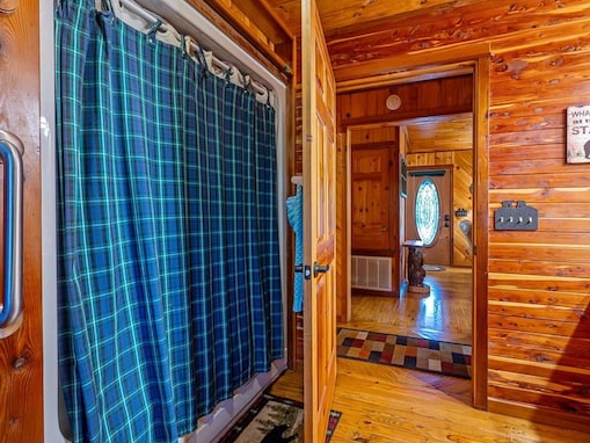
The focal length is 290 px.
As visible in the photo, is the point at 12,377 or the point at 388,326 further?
the point at 388,326

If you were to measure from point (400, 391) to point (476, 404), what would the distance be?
0.45 meters

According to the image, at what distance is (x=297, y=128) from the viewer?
2.17m

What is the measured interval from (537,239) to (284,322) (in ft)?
5.52

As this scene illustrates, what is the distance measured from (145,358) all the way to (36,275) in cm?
65

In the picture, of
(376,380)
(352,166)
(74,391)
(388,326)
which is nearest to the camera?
(74,391)

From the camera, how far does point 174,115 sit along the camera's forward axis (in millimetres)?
1317

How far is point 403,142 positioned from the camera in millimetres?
4428

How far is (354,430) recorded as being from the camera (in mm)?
1569

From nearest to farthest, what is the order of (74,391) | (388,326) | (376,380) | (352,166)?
(74,391) < (376,380) < (388,326) < (352,166)

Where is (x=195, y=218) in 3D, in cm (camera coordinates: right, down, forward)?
(-47, -2, 143)

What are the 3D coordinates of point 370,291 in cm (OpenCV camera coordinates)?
(108, 99, 400)

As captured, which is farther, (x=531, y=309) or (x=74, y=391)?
(x=531, y=309)

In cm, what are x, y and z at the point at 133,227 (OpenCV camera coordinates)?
(-60, 2, 116)

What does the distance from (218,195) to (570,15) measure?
2.17 meters

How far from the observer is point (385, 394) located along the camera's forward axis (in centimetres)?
184

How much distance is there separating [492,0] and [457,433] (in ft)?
8.16

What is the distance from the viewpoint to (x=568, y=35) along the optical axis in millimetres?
1415

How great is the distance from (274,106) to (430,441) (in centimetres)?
223

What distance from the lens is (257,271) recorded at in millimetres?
1840

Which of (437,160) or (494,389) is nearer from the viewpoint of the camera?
(494,389)

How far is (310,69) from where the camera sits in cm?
113

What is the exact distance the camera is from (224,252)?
5.32 ft
